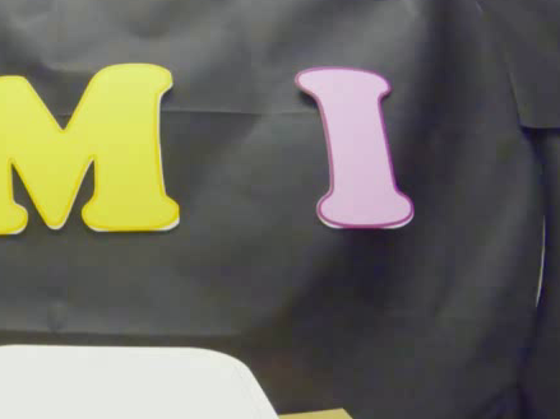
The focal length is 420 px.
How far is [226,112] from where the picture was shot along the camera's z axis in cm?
62.8

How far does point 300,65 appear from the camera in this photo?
0.665m

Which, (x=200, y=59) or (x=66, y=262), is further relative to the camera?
(x=200, y=59)

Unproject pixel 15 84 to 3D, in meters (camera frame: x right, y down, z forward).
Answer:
(-0.384, -0.251, 0.531)

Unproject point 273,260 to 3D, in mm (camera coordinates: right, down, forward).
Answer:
(-10, 87, 625)

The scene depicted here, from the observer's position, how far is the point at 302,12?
2.235ft

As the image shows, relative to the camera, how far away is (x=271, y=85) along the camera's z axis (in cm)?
65.2

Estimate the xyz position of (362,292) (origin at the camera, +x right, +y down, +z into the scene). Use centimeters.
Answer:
(14.5, 14.3, 66.7)

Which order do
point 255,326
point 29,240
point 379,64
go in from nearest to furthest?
point 29,240, point 255,326, point 379,64

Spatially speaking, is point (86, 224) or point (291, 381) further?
point (291, 381)

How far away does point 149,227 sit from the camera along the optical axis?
0.579 meters

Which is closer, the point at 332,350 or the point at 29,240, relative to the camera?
the point at 29,240

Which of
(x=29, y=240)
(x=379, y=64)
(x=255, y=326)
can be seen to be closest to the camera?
(x=29, y=240)

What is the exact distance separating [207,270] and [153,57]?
1.293 ft

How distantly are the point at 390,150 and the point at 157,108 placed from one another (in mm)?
382

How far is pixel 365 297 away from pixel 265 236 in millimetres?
209

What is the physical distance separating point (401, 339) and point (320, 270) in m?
0.225

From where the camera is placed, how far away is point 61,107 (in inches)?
21.72

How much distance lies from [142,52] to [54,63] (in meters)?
0.143

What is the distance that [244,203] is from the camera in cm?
62.0

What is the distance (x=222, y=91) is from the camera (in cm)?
63.1

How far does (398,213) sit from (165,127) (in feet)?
1.292

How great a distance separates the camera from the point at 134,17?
60.7 cm
